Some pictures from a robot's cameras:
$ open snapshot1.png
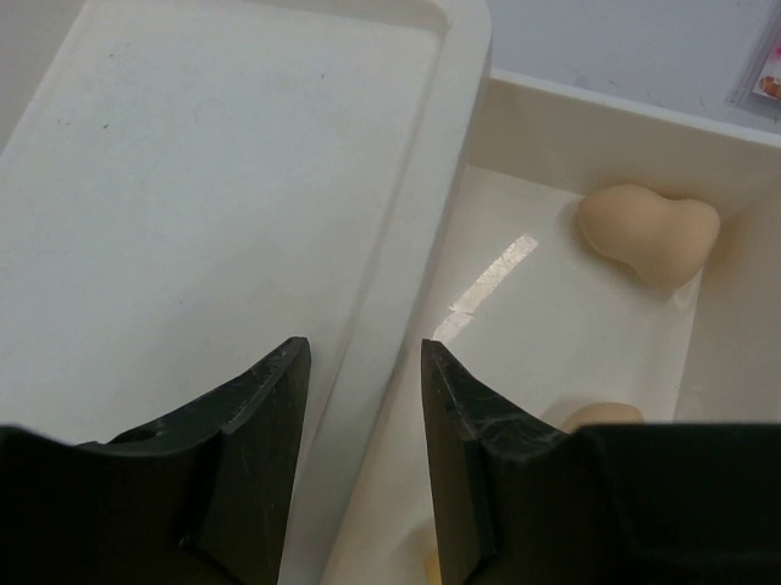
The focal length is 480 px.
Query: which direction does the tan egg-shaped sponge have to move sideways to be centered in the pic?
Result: left
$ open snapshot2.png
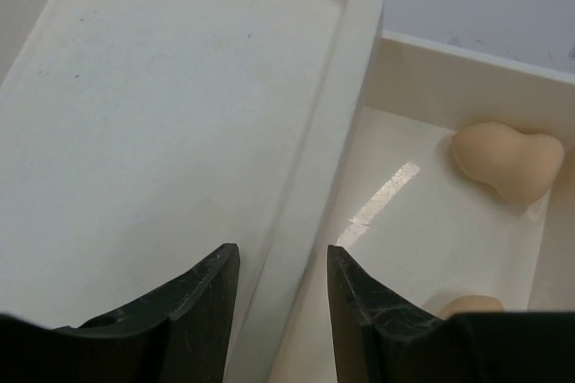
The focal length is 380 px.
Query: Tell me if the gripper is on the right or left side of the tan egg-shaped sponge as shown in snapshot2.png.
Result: left
